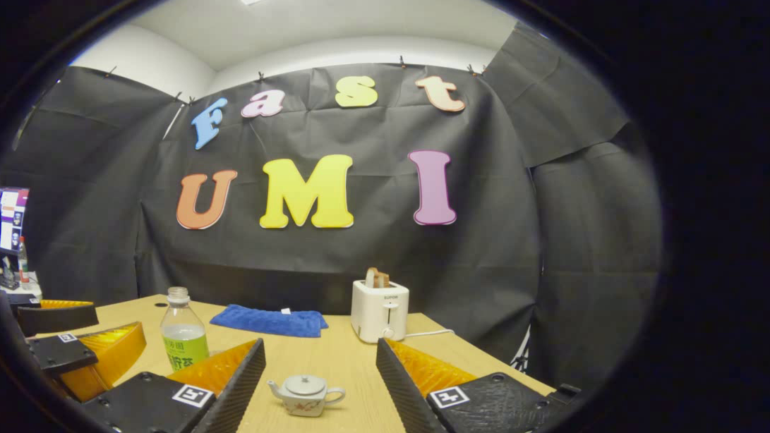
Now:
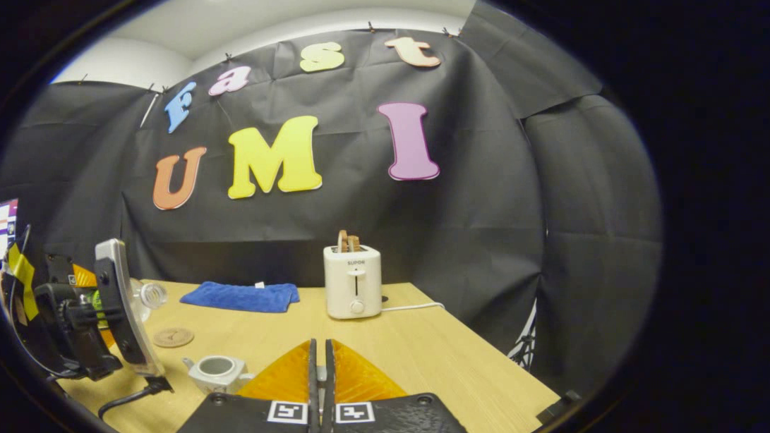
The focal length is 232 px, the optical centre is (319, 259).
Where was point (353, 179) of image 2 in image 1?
[381, 221]
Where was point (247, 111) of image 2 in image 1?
[282, 141]
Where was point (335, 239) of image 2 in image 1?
[363, 274]
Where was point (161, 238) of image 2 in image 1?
[183, 255]
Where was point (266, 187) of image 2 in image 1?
[299, 221]
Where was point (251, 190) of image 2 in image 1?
[284, 222]
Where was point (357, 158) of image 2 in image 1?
[386, 201]
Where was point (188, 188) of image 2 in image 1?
[217, 211]
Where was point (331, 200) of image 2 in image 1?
[360, 239]
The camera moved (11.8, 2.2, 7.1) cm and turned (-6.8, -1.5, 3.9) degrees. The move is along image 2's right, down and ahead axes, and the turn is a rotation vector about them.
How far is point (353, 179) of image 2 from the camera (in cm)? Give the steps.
Match in image 1: (381, 221)
Lens distortion: too large to triangulate
Depth by eye ≈ 68.3 cm
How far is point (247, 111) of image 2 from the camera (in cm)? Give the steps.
Match in image 1: (282, 141)
Lens distortion: too large to triangulate
Depth by eye ≈ 76.3 cm
